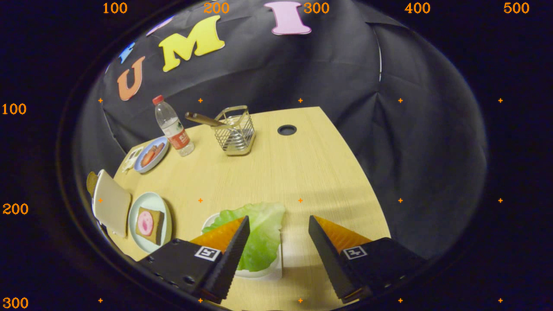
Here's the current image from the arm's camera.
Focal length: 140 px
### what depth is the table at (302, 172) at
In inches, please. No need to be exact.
The depth is 11 in.

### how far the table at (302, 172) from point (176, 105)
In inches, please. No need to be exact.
I get 29 in.

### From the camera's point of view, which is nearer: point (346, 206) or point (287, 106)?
Point (346, 206) is in front.

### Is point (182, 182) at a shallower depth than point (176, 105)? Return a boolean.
True

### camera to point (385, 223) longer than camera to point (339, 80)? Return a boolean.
False

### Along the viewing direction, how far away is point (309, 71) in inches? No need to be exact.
Roughly 20 in from the viewpoint.

